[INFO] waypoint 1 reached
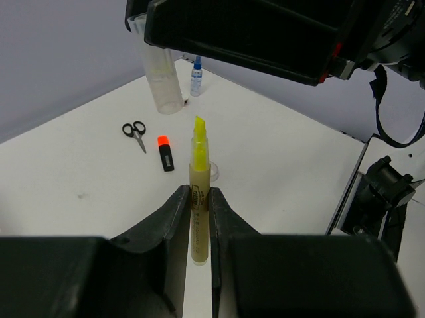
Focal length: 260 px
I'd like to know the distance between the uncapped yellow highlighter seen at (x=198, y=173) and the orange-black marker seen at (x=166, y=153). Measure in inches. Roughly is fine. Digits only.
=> 19
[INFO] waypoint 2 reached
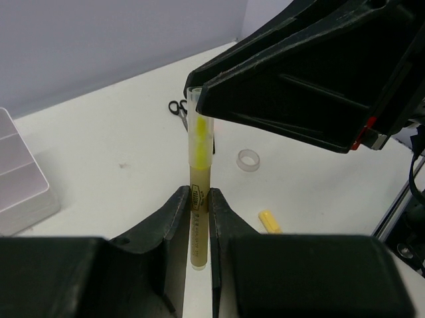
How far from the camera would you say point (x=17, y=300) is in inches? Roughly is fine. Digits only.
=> 1
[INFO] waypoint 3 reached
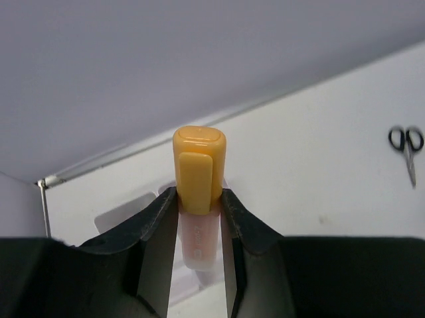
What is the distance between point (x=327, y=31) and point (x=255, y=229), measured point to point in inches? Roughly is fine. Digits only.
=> 20
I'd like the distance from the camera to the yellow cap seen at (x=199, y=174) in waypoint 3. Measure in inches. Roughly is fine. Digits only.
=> 5
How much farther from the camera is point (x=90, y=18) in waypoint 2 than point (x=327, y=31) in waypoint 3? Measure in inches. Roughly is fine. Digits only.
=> 5
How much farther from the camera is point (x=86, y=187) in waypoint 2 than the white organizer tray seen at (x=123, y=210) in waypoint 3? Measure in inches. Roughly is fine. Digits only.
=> 5
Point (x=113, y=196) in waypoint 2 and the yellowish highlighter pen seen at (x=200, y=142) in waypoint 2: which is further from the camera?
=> point (x=113, y=196) in waypoint 2
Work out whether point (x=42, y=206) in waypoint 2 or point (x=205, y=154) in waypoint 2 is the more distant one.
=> point (x=42, y=206) in waypoint 2
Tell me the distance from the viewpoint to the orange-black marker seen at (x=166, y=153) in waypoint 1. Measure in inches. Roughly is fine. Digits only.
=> 24
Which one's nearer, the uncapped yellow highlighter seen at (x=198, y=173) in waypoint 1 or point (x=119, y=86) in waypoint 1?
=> uncapped yellow highlighter seen at (x=198, y=173) in waypoint 1
